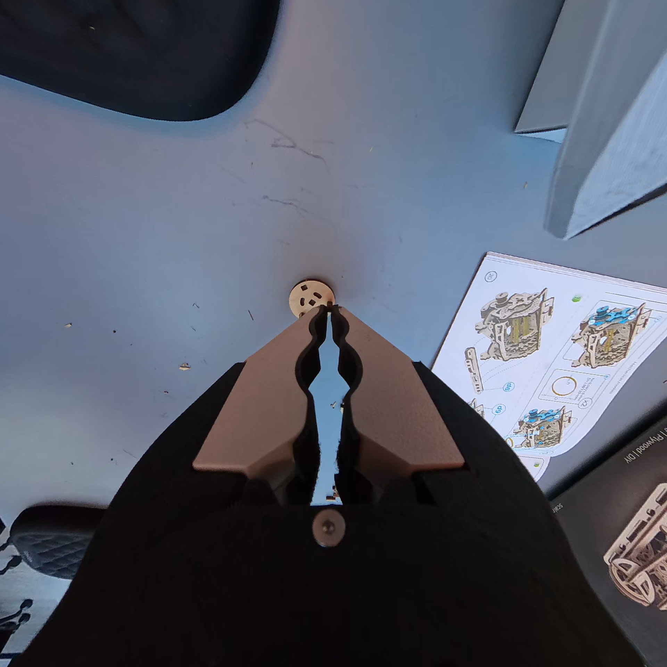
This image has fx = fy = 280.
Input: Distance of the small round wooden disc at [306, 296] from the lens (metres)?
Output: 0.156 metres
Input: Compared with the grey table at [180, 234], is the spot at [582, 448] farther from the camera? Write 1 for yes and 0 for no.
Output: 1
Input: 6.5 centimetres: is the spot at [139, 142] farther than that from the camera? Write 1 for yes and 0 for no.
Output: 1
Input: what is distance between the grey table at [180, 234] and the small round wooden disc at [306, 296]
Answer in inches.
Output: 2.7 inches
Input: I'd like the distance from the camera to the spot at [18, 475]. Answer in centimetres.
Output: 23.6 centimetres
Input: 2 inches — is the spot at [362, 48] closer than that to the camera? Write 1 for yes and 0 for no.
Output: 0
